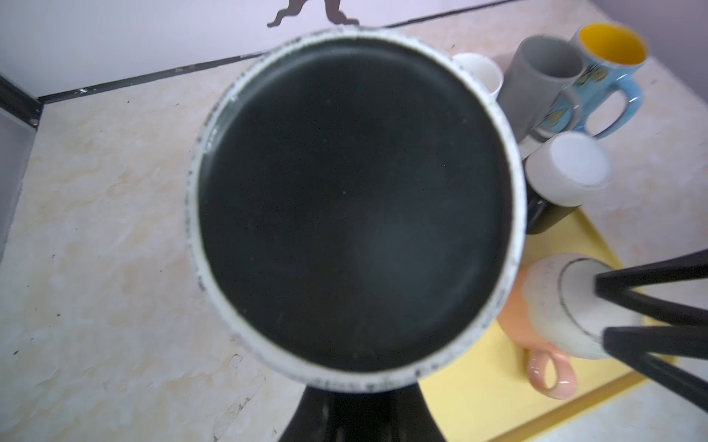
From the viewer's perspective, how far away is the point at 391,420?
0.060 meters

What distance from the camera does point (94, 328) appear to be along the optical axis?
29.6 centimetres

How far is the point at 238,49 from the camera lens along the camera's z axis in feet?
1.625

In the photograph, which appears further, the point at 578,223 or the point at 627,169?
the point at 627,169

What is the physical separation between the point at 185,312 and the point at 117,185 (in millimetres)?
226

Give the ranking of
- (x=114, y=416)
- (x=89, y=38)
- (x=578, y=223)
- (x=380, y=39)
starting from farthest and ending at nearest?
(x=89, y=38), (x=578, y=223), (x=114, y=416), (x=380, y=39)

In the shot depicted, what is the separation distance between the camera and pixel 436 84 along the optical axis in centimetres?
6.1

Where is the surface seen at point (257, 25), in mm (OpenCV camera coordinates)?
(-195, -333, 475)

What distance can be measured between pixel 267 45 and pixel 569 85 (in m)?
0.516

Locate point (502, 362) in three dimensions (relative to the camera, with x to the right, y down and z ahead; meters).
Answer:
(0.161, 0.160, 0.277)

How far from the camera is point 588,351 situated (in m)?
0.208

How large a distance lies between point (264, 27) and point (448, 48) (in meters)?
0.360

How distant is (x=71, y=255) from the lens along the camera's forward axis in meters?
0.331

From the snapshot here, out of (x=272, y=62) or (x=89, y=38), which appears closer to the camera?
(x=272, y=62)

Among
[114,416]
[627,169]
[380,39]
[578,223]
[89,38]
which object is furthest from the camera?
[89,38]

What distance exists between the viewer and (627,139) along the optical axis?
400 millimetres

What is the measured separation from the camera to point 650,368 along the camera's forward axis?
0.396ft

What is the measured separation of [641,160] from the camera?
384mm

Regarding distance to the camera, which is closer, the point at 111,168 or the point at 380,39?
the point at 380,39

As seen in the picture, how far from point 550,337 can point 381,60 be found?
276 mm

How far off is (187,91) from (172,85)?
0.036m

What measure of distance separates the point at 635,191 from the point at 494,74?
267 millimetres

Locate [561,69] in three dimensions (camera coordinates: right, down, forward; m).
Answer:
(0.275, -0.178, 0.334)
